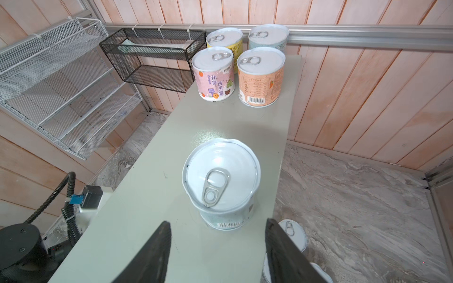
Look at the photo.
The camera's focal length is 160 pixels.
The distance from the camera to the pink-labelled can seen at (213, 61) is 27.6 cm.
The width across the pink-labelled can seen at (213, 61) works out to 6.9 cm.
